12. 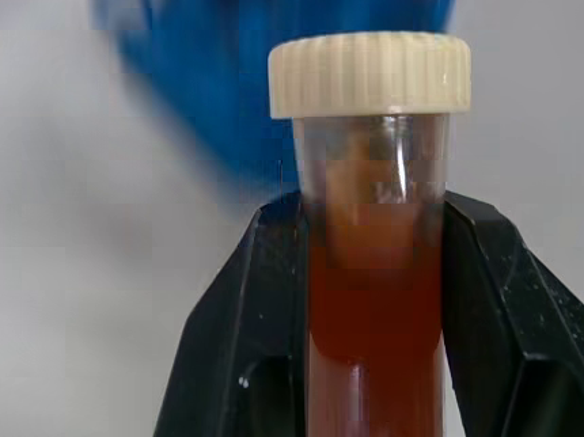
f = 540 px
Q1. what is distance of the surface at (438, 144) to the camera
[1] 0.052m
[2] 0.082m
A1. [2] 0.082m

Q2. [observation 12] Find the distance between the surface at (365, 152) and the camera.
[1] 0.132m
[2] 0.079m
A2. [2] 0.079m

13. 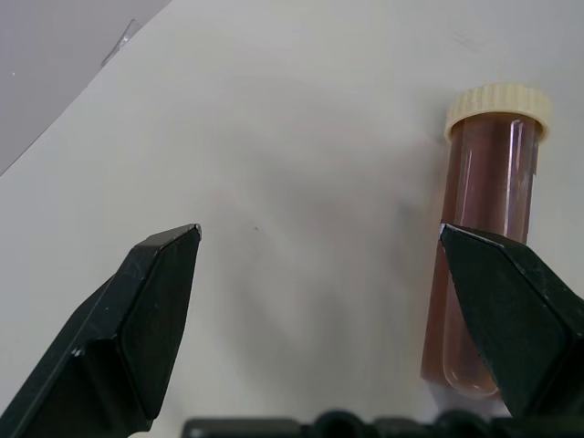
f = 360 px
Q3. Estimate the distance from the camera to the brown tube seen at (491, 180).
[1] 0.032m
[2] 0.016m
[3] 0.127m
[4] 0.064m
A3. [3] 0.127m

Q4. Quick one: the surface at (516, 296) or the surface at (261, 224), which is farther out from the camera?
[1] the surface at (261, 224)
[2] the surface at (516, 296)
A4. [1] the surface at (261, 224)

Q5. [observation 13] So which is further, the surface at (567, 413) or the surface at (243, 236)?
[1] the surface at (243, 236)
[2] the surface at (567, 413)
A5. [1] the surface at (243, 236)

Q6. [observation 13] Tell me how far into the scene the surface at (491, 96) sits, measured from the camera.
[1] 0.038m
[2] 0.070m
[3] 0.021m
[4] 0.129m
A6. [4] 0.129m

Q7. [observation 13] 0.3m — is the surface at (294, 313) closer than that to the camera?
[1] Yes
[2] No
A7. [1] Yes

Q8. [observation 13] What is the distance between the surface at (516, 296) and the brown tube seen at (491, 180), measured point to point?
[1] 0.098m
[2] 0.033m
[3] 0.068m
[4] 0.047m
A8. [3] 0.068m

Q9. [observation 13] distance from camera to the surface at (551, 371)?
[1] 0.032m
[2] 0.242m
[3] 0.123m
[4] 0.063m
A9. [4] 0.063m

